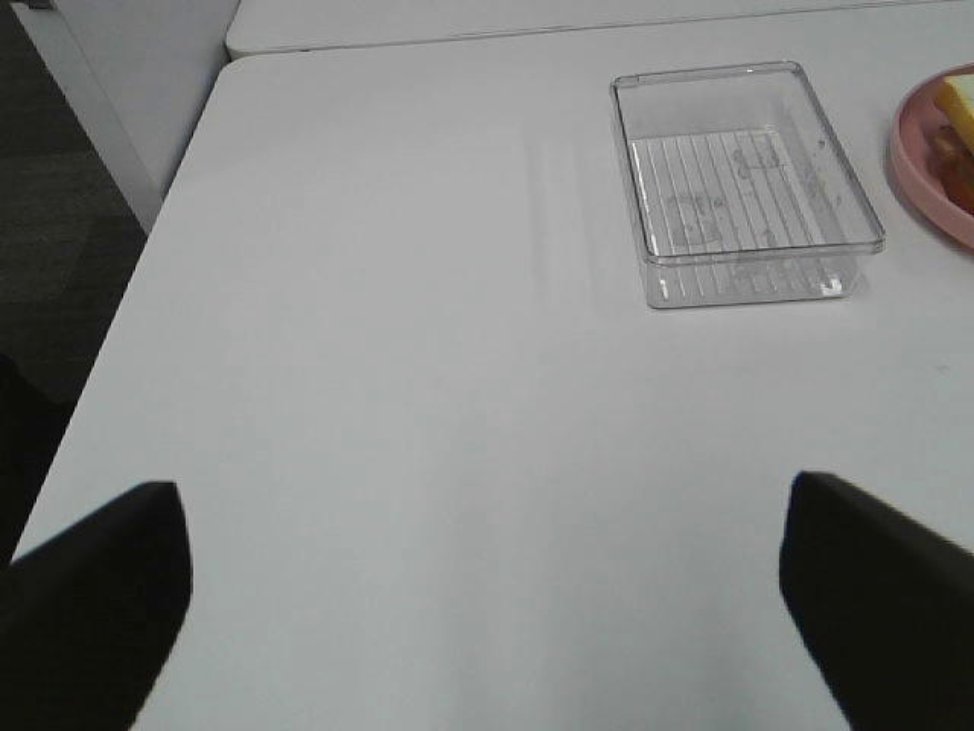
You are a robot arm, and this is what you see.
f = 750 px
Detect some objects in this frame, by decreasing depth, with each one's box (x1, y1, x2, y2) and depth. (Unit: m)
pink plate: [890, 64, 974, 248]; 0.541 m
clear plastic container: [612, 62, 884, 308]; 0.531 m
yellow food piece: [934, 75, 974, 152]; 0.492 m
brown food piece: [930, 126, 974, 215]; 0.488 m

